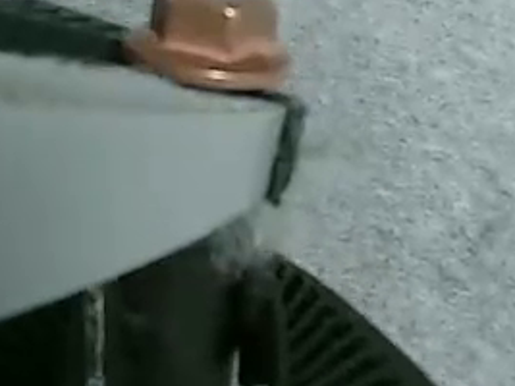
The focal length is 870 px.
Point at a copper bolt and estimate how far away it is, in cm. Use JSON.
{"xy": [213, 35], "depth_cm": 10.2}
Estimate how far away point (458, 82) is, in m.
0.380
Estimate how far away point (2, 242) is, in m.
0.068
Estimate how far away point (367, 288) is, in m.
0.270
